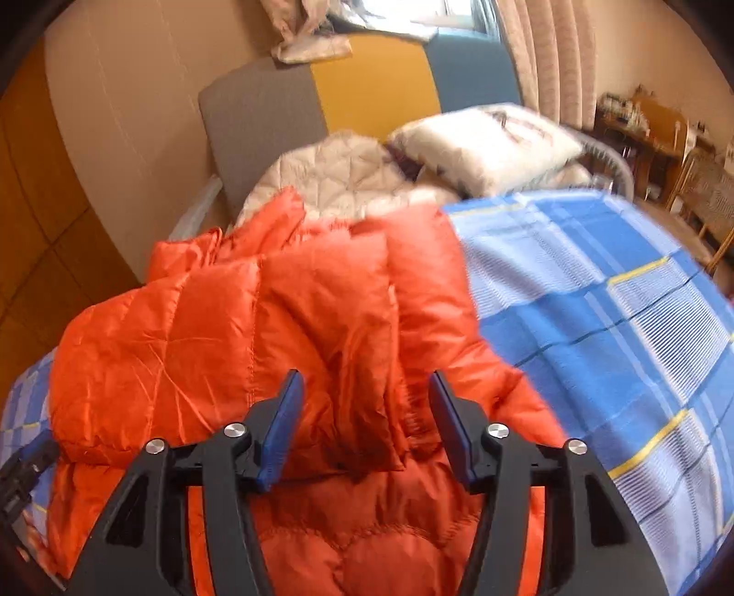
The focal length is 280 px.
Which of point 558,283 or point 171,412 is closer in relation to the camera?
point 171,412

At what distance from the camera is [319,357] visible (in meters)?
0.153

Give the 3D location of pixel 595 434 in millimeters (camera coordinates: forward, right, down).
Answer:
(129, 153, 87)

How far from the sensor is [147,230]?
1118 mm

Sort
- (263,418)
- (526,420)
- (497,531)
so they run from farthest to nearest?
(526,420), (263,418), (497,531)

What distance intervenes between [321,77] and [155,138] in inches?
32.28

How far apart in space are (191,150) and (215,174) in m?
0.388

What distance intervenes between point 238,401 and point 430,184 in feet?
2.099

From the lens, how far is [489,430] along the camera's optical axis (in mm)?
70

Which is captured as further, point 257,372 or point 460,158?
point 460,158

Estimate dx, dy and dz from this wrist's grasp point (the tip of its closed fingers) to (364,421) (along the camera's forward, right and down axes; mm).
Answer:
(2, -3, 20)

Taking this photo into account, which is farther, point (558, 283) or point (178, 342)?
point (558, 283)

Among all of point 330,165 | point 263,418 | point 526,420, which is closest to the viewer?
point 263,418

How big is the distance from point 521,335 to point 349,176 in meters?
0.661

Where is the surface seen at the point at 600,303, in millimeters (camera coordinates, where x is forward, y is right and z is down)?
(207, 228, -3)

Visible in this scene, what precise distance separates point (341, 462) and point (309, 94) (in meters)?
0.965

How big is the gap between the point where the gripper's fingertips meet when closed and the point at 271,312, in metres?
0.078

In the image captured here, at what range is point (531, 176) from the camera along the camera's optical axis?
594 millimetres

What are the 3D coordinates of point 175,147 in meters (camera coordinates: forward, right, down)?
(0.895, -0.864, -0.711)

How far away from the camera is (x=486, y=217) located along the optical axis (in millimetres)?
322

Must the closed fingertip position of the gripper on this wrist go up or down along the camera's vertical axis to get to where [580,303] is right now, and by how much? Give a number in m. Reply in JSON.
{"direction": "up", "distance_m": 0.039}

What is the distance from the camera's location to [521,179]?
22.71 inches

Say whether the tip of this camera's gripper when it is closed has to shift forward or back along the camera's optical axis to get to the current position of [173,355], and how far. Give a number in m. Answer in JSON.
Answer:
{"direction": "forward", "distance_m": 0.028}

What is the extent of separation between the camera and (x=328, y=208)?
629 millimetres

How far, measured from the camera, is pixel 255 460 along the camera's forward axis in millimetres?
64

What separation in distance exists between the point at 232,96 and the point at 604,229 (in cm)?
104.1

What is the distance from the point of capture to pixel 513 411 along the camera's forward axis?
0.134 meters
